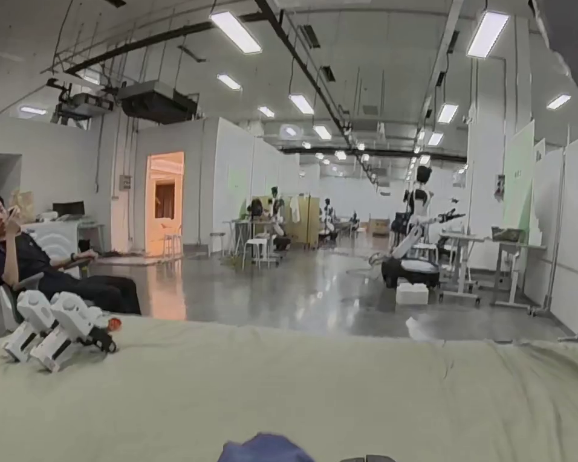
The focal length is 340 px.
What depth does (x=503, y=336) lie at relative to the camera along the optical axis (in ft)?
7.309

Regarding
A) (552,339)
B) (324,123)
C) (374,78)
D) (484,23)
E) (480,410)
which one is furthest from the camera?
(324,123)

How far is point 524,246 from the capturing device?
3.051 meters

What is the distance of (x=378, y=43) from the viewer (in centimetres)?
631.2

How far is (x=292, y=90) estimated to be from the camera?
7.561m

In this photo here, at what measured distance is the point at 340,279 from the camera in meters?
4.579

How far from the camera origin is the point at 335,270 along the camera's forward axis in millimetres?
5285

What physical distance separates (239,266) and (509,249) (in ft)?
13.585

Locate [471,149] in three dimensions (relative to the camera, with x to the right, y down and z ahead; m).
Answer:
(2.995, -1.538, 5.280)

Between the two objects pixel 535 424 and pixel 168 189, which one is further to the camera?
pixel 168 189

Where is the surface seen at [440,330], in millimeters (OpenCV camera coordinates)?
(1188, 769, 2438)

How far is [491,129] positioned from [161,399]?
6209 millimetres

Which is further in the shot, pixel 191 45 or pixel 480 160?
pixel 191 45

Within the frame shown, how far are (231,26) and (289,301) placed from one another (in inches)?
143.90

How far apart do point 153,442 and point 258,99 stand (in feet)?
26.817

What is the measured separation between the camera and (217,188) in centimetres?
723.4

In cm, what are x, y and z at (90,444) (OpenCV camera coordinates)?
(-35.0, 31.2, 43.8)

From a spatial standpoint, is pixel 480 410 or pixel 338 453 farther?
pixel 480 410

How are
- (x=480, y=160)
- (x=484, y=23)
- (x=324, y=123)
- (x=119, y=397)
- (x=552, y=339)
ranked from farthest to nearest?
1. (x=324, y=123)
2. (x=480, y=160)
3. (x=484, y=23)
4. (x=552, y=339)
5. (x=119, y=397)

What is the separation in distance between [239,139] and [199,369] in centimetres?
741.9

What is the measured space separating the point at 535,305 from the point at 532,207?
3.545 ft

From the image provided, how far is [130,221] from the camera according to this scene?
7593 mm

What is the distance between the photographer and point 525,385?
56.6 cm
